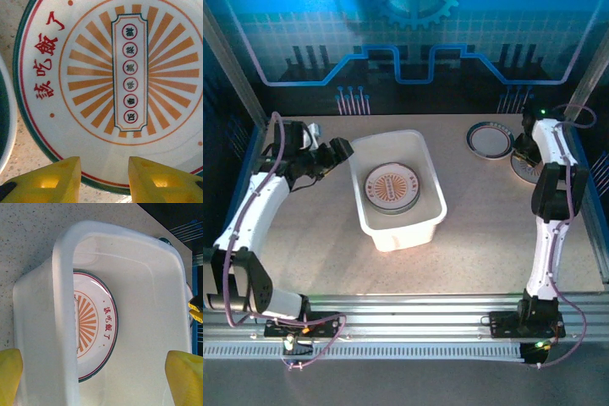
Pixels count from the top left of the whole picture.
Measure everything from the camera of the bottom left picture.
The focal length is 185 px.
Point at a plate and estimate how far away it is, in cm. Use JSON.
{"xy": [98, 321], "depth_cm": 34.6}
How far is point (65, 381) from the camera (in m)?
0.138
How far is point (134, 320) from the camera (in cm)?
34.6
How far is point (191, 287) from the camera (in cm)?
75.9
